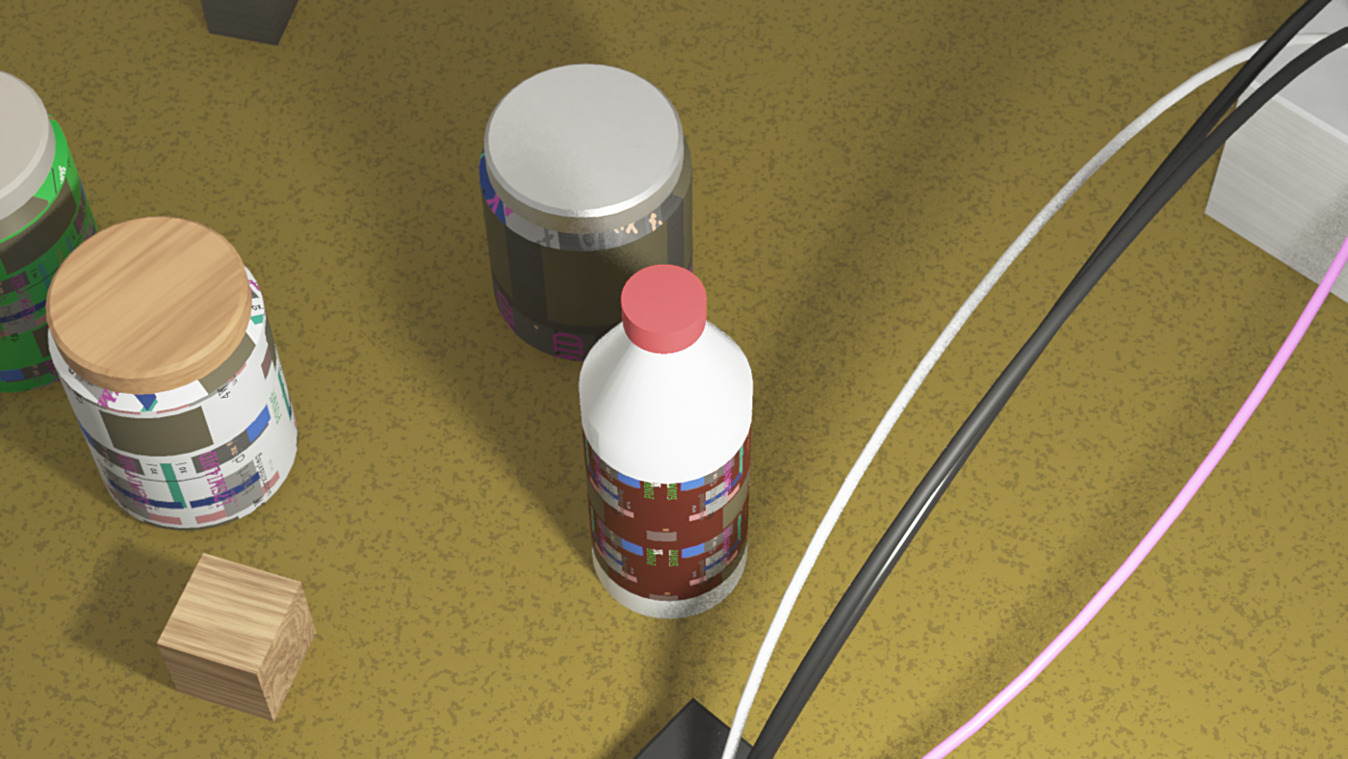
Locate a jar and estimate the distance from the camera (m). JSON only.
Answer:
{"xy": [172, 372], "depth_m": 0.857}

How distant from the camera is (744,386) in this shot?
32.79 inches

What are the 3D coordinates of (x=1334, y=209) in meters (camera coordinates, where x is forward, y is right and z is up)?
(0.975, 0.286, 0.074)

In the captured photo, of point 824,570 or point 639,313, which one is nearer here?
point 639,313

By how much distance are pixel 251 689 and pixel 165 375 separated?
0.13 m

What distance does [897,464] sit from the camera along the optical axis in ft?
3.17

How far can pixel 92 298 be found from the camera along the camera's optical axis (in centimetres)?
87.4

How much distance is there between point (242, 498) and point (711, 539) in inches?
7.99

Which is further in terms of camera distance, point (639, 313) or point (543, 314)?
point (543, 314)

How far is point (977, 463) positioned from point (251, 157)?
14.67 inches

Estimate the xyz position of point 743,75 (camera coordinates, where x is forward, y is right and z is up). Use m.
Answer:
(1.090, 0.034, 0.147)

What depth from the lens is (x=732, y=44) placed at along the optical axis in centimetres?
110.1

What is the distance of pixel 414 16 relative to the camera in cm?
111.4

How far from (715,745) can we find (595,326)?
0.20 meters

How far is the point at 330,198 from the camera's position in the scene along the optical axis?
3.445 feet

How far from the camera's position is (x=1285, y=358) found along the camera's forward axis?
0.83 m

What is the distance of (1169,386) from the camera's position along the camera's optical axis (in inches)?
38.84

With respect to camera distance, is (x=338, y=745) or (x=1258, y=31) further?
(x=1258, y=31)
